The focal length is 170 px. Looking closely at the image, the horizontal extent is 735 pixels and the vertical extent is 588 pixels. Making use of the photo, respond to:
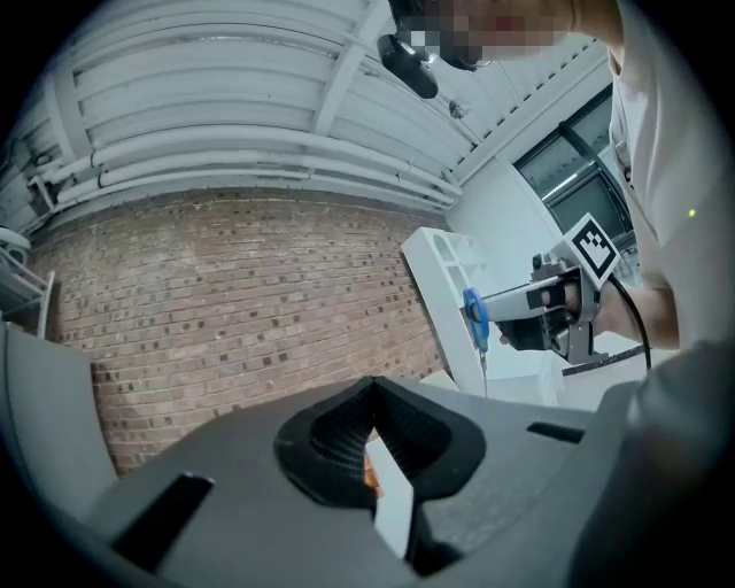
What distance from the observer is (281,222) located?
1.056 metres

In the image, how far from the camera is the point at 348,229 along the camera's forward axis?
1315 millimetres

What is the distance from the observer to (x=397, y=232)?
1.602 meters

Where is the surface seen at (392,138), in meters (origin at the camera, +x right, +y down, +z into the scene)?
(0.233, -1.514, 1.352)

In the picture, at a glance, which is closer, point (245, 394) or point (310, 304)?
point (245, 394)

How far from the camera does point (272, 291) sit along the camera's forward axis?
2.878 ft

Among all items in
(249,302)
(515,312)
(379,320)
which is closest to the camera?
(515,312)

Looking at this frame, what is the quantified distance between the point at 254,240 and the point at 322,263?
1.463 feet

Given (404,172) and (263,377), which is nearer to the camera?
(263,377)

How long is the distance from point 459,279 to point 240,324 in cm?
145.7

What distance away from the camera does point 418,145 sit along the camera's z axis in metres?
1.488

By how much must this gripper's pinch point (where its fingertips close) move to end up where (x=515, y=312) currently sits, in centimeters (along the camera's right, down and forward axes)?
(14.7, -3.3, 4.1)

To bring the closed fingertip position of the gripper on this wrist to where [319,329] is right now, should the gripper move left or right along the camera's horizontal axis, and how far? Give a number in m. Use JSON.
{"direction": "left", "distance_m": 0.276}

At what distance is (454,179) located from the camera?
186.6 cm

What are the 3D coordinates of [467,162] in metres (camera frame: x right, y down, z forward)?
(1.287, -1.693, 1.743)

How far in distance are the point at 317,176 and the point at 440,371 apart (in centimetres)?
173.1

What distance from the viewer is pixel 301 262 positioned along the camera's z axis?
3.351 feet

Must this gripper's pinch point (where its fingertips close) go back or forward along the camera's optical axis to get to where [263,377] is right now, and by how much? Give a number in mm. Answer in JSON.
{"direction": "forward", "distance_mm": 594}

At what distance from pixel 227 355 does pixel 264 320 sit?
24.6cm

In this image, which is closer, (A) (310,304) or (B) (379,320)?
(A) (310,304)

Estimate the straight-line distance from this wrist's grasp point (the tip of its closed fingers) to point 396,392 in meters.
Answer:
0.023

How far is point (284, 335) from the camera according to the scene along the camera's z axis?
0.825m

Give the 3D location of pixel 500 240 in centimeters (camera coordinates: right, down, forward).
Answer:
(152.9, -61.3, 168.5)

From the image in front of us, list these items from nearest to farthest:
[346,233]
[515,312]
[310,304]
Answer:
[515,312], [310,304], [346,233]

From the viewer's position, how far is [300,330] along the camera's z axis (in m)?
0.876

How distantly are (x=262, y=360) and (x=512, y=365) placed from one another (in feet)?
5.919

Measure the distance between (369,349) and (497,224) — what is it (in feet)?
6.574
